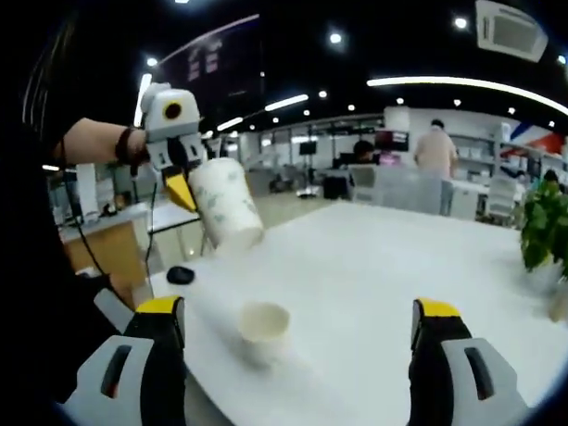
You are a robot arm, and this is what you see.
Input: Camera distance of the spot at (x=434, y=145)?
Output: approximately 171.3 cm
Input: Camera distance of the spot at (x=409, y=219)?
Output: approximately 86.4 cm
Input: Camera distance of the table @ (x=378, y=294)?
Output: approximately 38.5 cm
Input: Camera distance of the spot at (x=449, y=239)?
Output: approximately 57.8 cm
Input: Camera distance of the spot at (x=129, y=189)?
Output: approximately 458.1 cm
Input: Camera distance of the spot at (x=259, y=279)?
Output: approximately 50.0 cm
